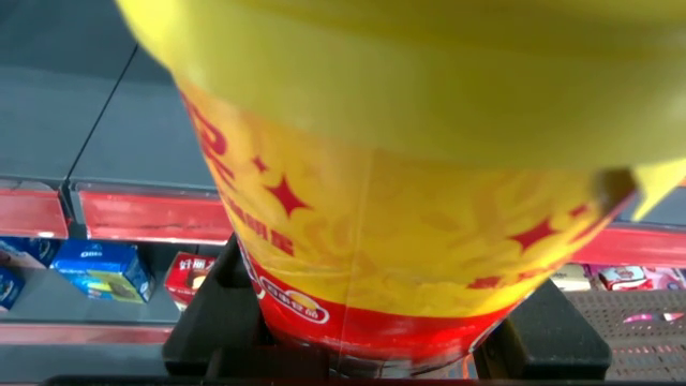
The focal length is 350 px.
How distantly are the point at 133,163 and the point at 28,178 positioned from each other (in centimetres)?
7.4

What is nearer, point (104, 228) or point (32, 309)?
point (104, 228)

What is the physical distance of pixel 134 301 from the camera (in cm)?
58.0

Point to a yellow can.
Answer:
[407, 214]

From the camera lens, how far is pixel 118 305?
0.575 m

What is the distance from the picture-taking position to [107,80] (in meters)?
0.335

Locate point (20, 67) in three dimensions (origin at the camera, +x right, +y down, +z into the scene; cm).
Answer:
(-30.3, -11.9, 32.9)

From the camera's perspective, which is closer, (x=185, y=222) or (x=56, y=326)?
(x=185, y=222)

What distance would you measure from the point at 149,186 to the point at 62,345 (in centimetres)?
51.7

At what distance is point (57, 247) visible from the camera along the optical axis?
580 mm

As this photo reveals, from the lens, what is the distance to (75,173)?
27.6 cm

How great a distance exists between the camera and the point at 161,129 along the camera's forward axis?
0.313m

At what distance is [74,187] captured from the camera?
0.271m

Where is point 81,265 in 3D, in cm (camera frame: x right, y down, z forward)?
(-36.9, 10.4, 49.5)

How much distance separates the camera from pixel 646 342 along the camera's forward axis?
43.4 cm

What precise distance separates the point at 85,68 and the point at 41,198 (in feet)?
0.482

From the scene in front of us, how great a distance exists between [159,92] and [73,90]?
0.075 metres
